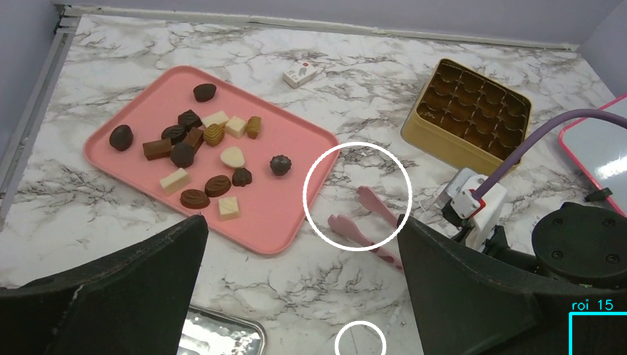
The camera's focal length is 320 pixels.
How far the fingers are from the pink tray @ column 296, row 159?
I'd put it at 335 mm.
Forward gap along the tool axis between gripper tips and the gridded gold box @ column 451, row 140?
About 283 mm along the axis.
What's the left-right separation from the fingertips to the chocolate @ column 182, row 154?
170 mm to the left.
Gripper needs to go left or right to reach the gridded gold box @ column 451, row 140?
It's right for the gridded gold box @ column 451, row 140.
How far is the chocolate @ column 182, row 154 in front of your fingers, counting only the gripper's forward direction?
Something like 223 mm.
